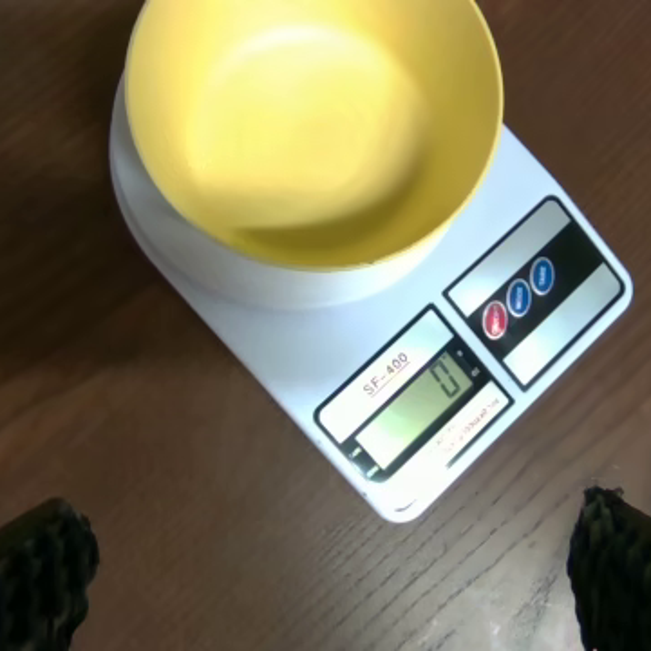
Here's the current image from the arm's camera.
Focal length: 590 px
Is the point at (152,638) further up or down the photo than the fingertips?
Down.

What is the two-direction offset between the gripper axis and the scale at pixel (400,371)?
0.027 m to the right and 0.050 m down.

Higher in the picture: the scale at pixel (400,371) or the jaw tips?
The scale at pixel (400,371).

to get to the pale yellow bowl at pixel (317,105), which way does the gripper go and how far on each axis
0.007 m to the left, 0.049 m up and 0.174 m forward.

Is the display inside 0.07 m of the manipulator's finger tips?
No.

